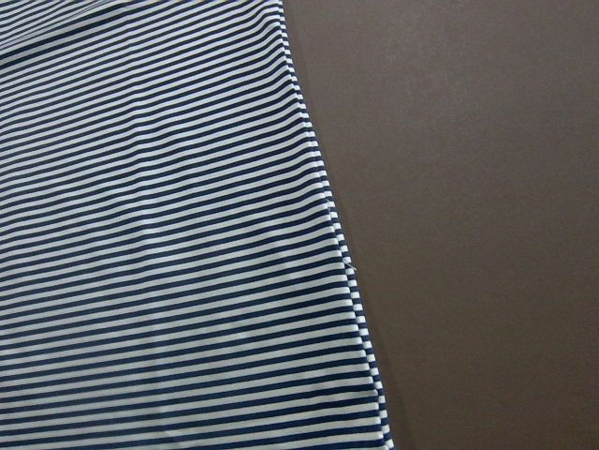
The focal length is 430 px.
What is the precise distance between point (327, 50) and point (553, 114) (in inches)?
5.13

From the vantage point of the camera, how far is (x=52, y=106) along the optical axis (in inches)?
12.05

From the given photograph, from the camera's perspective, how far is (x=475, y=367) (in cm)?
20.5

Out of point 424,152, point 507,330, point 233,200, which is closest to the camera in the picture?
point 507,330

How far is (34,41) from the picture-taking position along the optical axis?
1.047 ft

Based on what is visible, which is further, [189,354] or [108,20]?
[108,20]

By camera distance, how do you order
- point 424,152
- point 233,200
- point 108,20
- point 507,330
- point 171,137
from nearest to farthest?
point 507,330 → point 424,152 → point 233,200 → point 171,137 → point 108,20

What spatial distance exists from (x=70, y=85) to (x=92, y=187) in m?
0.083

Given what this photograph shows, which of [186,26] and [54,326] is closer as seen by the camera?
[54,326]

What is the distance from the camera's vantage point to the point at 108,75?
30.0 centimetres

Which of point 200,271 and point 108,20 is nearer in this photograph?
point 200,271

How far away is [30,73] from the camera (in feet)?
1.046

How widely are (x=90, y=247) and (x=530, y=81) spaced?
271 millimetres

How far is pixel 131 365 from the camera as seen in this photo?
0.807 ft

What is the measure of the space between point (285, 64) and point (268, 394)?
189mm

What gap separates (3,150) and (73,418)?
0.193 m

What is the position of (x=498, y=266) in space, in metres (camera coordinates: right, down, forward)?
(0.097, 0.021, 0.212)

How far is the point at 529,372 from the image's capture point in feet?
0.652

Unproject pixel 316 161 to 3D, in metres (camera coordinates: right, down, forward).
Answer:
(0.009, -0.035, 0.244)

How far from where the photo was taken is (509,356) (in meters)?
0.202

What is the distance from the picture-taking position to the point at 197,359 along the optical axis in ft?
0.777

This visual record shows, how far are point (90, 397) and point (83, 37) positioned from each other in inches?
9.68

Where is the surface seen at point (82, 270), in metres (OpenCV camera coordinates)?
(-0.135, 0.029, 0.268)
